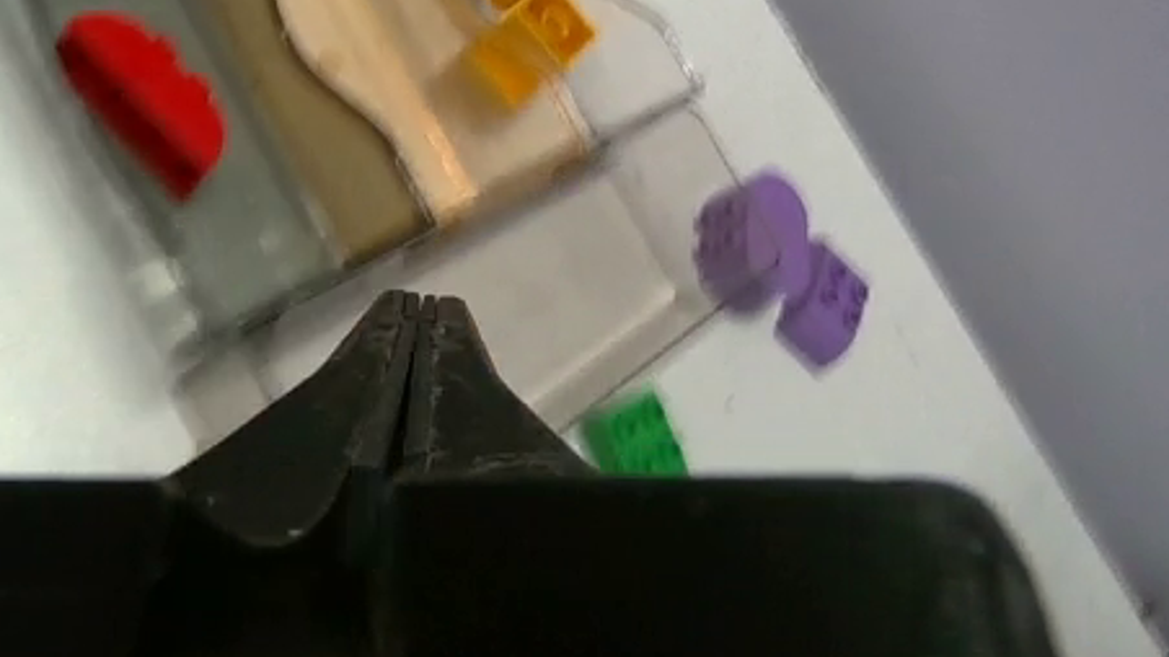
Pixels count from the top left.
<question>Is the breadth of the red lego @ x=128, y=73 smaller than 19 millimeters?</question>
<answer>No</answer>
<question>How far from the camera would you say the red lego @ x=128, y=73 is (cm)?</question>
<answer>31.5 centimeters</answer>
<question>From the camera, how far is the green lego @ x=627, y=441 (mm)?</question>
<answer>388 millimeters</answer>
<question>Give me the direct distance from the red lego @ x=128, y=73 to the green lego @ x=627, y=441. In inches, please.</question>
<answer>8.8 inches</answer>
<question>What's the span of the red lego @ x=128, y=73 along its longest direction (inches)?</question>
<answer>2.4 inches</answer>
